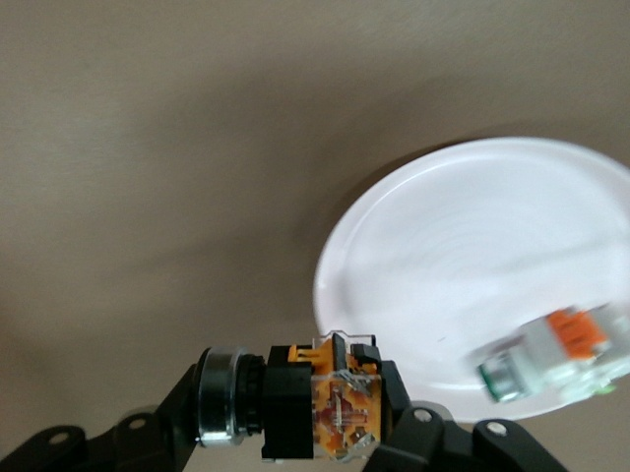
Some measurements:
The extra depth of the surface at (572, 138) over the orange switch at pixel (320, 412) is 0.055 m.
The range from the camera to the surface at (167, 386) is 0.304 m.
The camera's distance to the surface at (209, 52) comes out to 0.189 m.
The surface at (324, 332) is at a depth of 0.235 m.
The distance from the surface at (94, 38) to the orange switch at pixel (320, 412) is 0.208 m.
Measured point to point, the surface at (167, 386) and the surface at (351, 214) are 0.217 m apart.
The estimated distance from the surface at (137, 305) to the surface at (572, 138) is 0.284 m.
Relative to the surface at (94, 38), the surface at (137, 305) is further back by 0.077 m.
